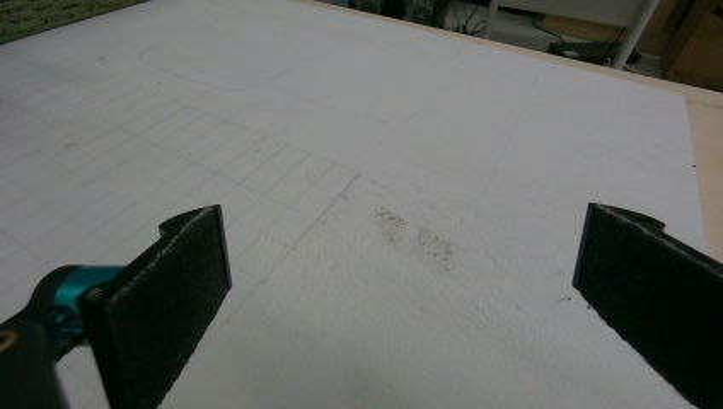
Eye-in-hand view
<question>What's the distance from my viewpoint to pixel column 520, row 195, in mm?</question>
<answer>230</answer>
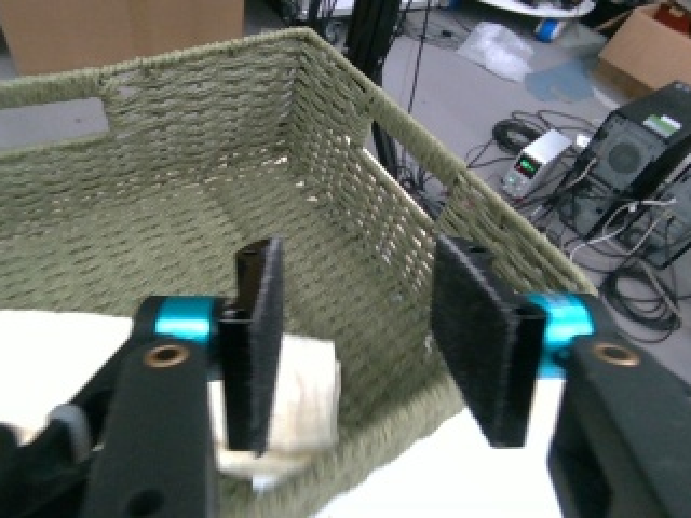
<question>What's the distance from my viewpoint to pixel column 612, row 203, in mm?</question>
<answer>1372</answer>
